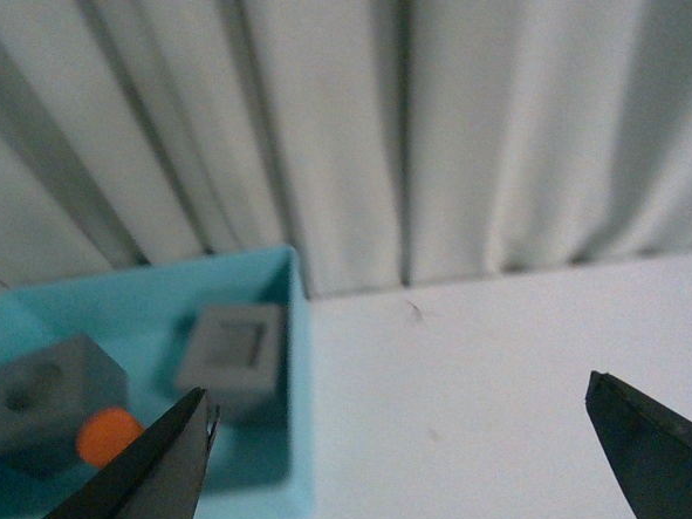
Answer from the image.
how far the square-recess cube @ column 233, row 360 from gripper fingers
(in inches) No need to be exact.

roughly 13 inches

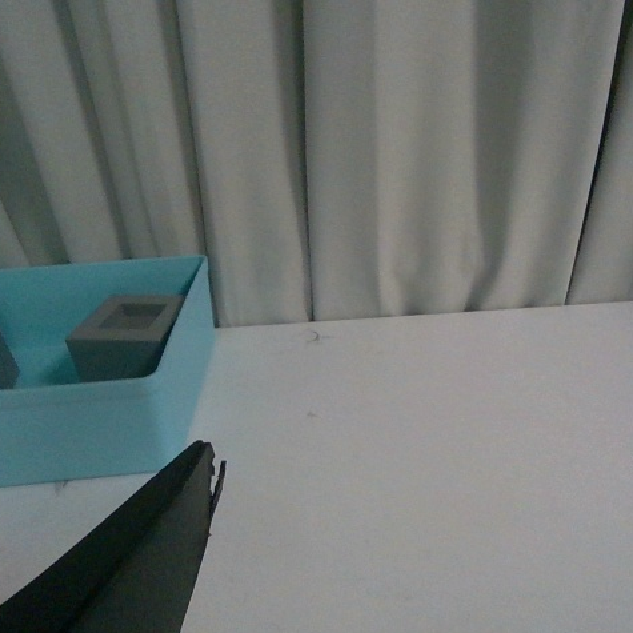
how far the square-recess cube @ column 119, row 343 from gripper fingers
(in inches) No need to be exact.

roughly 17 inches

